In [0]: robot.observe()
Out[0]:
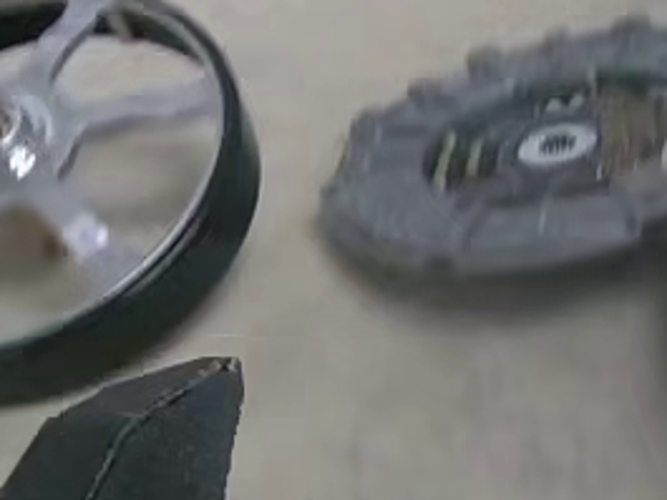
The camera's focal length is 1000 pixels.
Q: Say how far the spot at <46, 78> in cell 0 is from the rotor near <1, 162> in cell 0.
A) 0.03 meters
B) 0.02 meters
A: B
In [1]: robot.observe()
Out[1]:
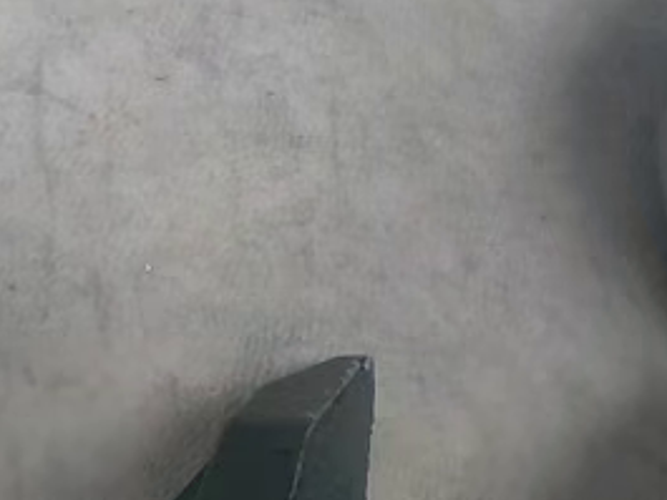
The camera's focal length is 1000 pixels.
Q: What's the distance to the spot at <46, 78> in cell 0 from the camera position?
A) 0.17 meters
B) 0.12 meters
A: A
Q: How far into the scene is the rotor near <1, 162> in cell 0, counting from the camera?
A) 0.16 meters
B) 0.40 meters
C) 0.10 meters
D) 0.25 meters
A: A
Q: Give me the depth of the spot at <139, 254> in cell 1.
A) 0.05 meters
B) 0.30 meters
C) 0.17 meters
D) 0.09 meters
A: D
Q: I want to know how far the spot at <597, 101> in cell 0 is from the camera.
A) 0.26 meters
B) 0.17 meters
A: B
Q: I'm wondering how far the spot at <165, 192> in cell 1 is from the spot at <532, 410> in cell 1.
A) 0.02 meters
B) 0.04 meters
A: B
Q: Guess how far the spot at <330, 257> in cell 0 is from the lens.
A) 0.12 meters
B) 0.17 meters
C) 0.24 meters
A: B
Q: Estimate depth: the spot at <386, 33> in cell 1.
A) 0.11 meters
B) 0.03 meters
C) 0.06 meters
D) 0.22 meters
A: A
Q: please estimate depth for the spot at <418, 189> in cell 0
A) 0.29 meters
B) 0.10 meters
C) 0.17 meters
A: C
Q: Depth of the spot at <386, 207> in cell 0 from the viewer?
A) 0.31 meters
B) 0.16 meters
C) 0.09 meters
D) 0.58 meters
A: B
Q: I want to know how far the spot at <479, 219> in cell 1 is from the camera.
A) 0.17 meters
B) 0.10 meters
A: B
